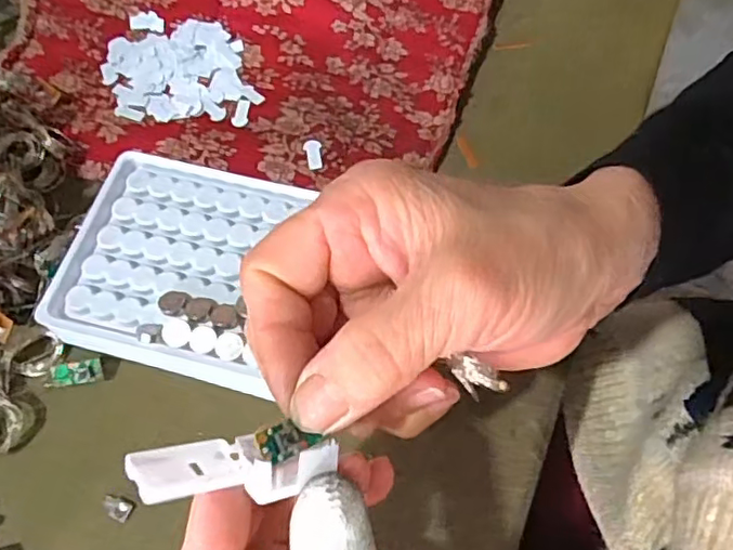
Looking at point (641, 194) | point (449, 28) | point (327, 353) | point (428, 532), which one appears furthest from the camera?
point (449, 28)

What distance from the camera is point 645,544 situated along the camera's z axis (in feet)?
0.92

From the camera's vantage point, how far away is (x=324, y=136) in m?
0.35

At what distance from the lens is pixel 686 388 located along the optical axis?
31.4cm

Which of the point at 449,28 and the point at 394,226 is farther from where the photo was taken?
the point at 449,28

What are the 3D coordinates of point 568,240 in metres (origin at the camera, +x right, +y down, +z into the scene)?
(0.056, -0.010, 0.180)

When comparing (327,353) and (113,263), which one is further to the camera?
(113,263)

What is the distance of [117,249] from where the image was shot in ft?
0.96

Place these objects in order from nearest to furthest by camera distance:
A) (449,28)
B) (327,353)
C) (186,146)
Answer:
1. (327,353)
2. (186,146)
3. (449,28)

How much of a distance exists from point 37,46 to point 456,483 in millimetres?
343

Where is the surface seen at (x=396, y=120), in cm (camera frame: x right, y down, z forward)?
(1.7, -8.5, 35.3)

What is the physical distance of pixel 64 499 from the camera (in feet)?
0.89

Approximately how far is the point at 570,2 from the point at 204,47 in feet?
0.78

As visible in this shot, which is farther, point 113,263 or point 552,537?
point 552,537

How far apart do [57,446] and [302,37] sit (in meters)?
0.26

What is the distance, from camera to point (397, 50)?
1.230 feet

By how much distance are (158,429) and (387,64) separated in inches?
9.18

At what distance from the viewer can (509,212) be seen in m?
0.18

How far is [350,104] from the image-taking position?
14.08 inches

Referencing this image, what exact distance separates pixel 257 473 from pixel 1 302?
0.20 metres

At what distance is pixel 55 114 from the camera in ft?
1.18

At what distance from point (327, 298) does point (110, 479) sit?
0.14 metres

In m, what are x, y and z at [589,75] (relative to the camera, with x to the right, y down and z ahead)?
(0.136, -0.122, 0.393)
